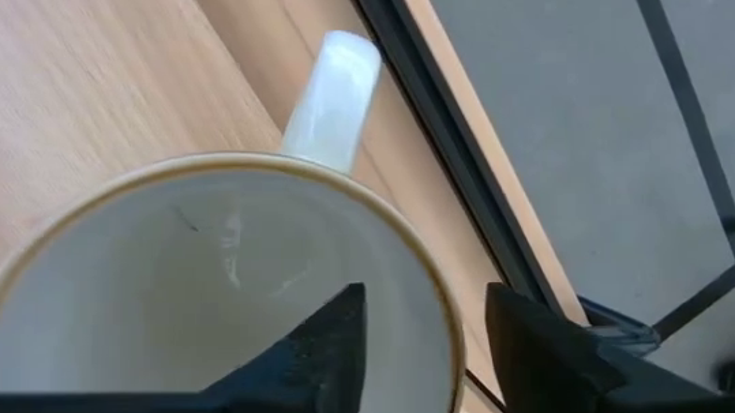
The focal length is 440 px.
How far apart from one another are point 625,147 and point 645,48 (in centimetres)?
28.7

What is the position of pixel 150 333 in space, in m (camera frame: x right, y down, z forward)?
(-0.061, 0.036, 0.126)

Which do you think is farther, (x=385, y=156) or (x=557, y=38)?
(x=557, y=38)

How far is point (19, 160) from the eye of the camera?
0.186 m

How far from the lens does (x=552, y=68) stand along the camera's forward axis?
1181 millimetres

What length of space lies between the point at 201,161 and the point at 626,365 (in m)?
0.080

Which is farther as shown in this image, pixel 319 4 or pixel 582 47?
pixel 582 47

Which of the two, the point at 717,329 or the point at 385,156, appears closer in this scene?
the point at 385,156

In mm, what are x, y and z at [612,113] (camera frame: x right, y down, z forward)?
(693, -262, 1230)

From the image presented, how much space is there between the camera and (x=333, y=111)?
11.1 cm

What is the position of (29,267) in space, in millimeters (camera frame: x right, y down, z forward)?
(-62, 11, 84)

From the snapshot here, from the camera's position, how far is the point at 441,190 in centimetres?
26.7

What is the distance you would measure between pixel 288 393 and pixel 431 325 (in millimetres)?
55

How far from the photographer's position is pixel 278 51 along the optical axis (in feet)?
0.804

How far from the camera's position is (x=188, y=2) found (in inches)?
7.82

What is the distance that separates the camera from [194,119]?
0.201 meters

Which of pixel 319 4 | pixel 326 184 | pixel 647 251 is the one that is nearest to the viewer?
pixel 326 184

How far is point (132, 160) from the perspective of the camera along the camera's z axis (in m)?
0.196

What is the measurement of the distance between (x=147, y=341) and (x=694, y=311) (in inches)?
65.69

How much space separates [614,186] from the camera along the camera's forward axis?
4.091 feet

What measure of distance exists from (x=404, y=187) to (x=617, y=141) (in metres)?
1.208

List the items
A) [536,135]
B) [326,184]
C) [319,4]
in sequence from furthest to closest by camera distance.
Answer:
1. [536,135]
2. [319,4]
3. [326,184]

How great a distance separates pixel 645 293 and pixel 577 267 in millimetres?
270
